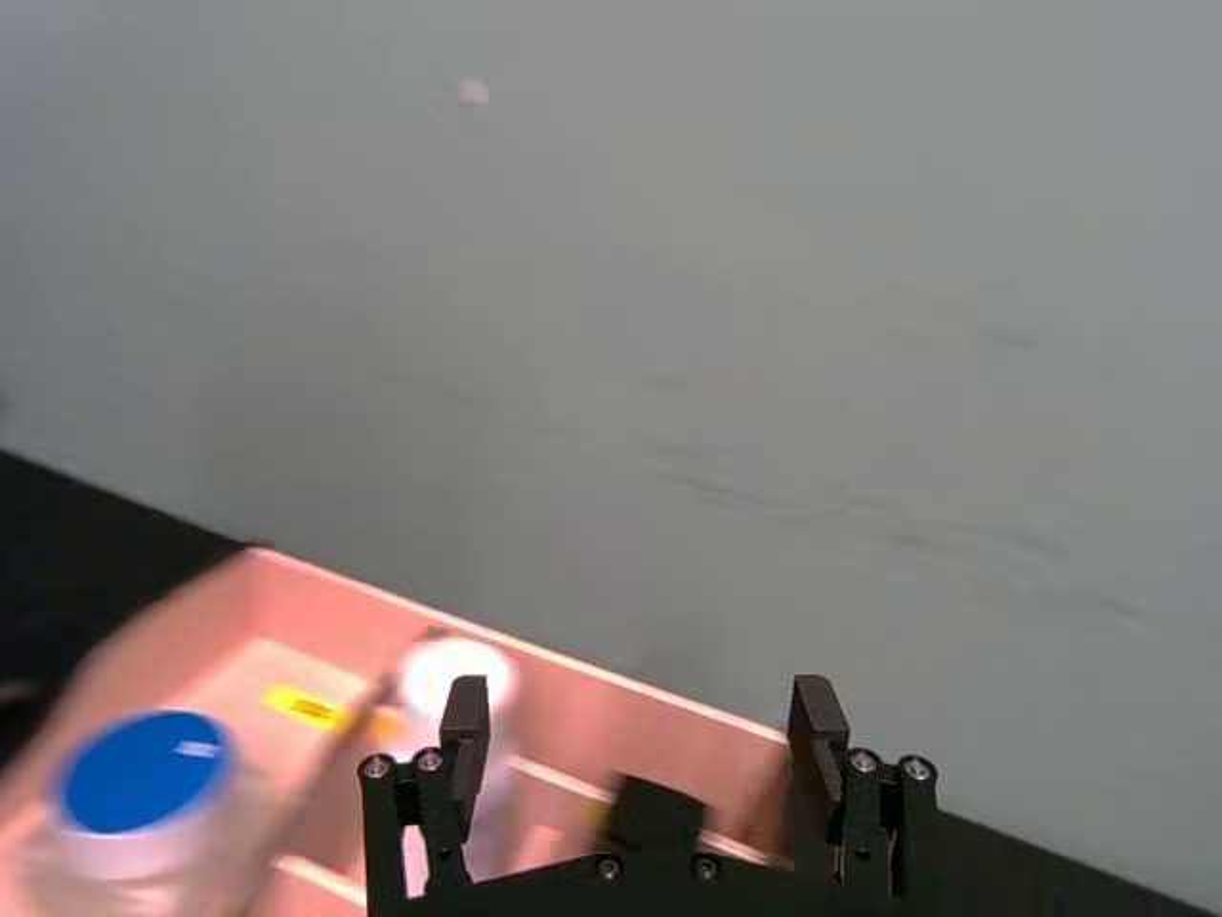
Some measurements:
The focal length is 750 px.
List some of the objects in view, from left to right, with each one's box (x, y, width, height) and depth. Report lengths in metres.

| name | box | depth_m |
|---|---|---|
| bottle with white cap | [23, 711, 237, 206] | 0.234 |
| black plastic part | [598, 778, 107, 82] | 0.252 |

